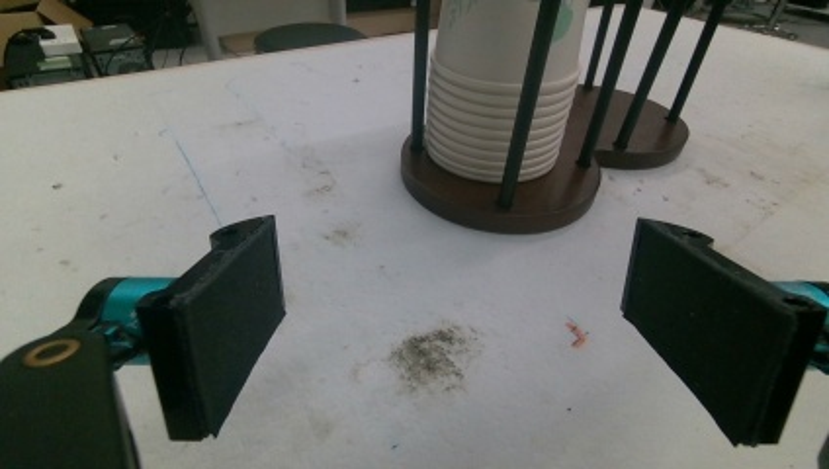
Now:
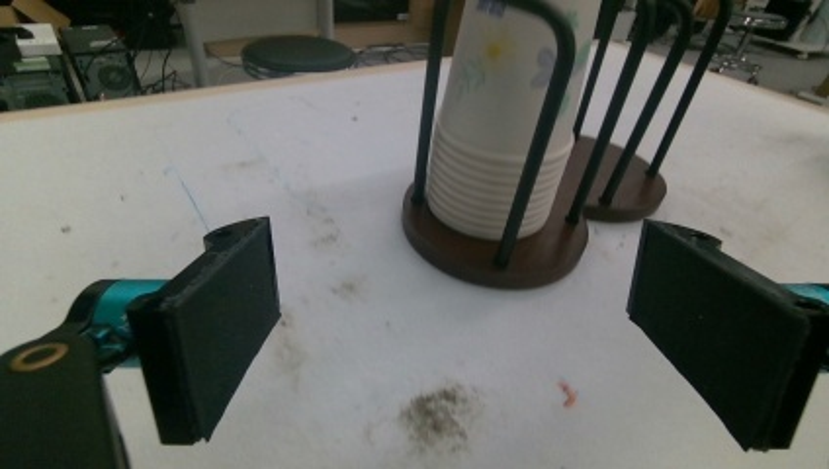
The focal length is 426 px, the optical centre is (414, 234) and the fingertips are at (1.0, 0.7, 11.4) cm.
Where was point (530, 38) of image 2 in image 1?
out of view
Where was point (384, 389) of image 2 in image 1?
[374, 330]
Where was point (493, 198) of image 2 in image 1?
[492, 134]
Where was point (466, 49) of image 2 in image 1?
out of view
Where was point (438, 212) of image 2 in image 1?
[437, 156]
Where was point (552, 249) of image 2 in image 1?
[561, 191]
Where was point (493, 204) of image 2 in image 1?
[492, 141]
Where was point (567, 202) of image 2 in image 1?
[577, 146]
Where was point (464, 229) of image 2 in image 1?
[463, 172]
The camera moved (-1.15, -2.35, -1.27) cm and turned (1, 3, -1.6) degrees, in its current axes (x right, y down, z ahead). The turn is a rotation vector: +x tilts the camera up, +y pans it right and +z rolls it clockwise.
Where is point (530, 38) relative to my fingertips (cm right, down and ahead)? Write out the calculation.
Match in image 1: out of view, so can't triangulate
Depth ≈ 16.8 cm
Right of the camera = (x - centre x) · depth / focal length = (530 - 414) · 16.8 / 426 = 4.6 cm
Down from the camera = (y - centre y) · depth / focal length = (38 - 234) · 16.8 / 426 = -7.7 cm
Offset = (right, down, depth) - fingertips = (4.6, -7.7, 16.8) - (1.0, 0.7, 11.4) = (3.6, -8.4, 5.4) cm
Between the fingers? no
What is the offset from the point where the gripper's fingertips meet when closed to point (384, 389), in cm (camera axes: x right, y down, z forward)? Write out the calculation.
Match in image 1: (374, 330)
Lens distortion: small
With the camera's turn undone = (374, 330) rotated by (-1, -3, 1.6) degrees = (348, 337)
Parallax in y = 337 - 389 = -52 px
Pixels from centre = 337 - 234 = 103 px
Depth = (focal length · move down - pixels from centre · move ahead) / parallax = (426 · (-2.35) - 103 · (-1.27)) / (-52) = (-1001.1 - (-130.81)) / (-52) = -870.29 / (-52) = 16.7 cm
Right of the camera = (x - centre x) · depth / focal length = (384 - 414) · 16.7 / 426 = -1.2 cm
Down from the camera = (y - centre y) · depth / focal length = (389 - 234) · 16.7 / 426 = 6.1 cm
Offset = (right, down, depth) - fingertips = (-1.2, 6.1, 16.7) - (1.0, 0.7, 11.4) = (-2.2, 5.4, 5.3) cm
Between the fingers? no
